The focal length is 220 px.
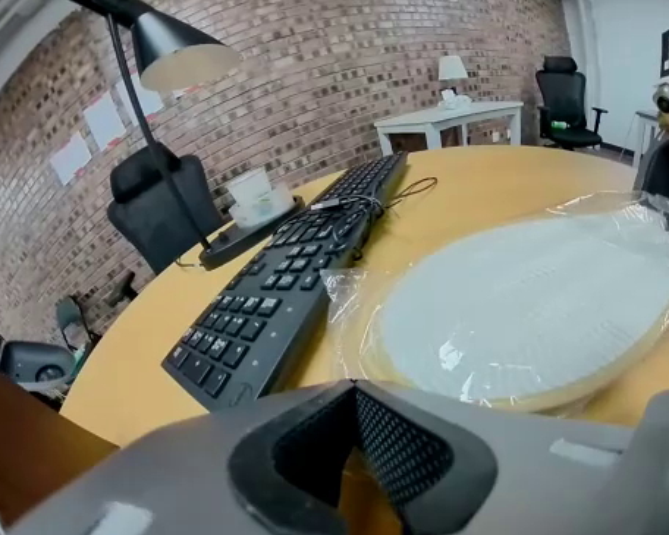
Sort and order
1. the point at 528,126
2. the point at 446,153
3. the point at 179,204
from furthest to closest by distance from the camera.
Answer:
1. the point at 528,126
2. the point at 446,153
3. the point at 179,204

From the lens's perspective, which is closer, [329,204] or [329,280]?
[329,280]

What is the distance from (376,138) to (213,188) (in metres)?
1.140

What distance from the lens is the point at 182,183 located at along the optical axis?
3.087ft

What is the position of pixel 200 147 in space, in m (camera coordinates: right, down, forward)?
(-0.802, -0.714, 1.134)

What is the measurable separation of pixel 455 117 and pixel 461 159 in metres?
0.873

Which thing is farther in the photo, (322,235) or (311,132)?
(311,132)

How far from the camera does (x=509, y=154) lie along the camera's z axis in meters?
0.301

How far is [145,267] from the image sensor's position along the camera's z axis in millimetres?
1360

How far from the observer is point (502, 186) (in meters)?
0.224

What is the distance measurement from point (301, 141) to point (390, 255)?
1.393m

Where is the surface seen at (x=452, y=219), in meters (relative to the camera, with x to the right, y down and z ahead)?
(0.120, -0.051, 0.206)

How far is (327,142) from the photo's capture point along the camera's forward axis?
1363 mm

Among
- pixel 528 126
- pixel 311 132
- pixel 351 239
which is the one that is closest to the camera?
pixel 351 239

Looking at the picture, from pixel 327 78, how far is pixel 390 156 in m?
1.264

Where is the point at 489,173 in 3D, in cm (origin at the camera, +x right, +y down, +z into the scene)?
(22.0, -13.8, 26.4)

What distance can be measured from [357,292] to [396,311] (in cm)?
3.0

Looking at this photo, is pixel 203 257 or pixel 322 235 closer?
pixel 322 235

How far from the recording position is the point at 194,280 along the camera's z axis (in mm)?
318

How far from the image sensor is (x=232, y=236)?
13.41 inches

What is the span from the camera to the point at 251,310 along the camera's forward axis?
0.156 m

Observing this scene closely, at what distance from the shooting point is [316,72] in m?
1.119

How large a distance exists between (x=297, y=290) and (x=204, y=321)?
97 mm
